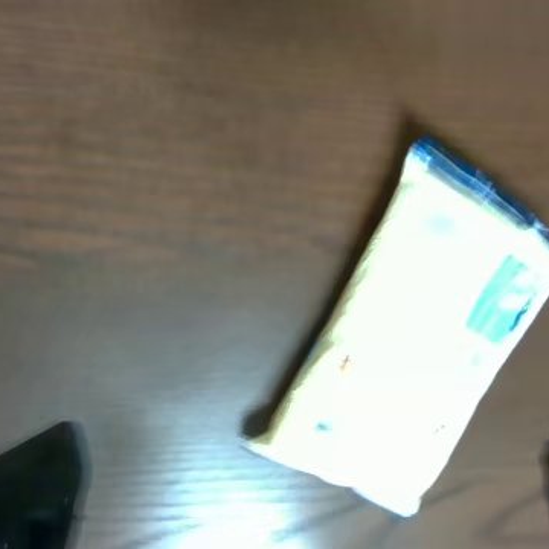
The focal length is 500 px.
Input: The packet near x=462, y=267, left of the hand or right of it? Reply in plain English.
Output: To bring the tool in line with the packet near x=462, y=267, nudge it right.
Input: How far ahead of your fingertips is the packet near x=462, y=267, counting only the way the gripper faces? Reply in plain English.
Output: In the pointing direction, the distance still to close between the jaws and the packet near x=462, y=267 is 0.207 metres.
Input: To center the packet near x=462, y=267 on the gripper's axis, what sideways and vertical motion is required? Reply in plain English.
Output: The alignment correction needed for the packet near x=462, y=267 in the gripper frame is 0.093 metres right and 0.058 metres down.
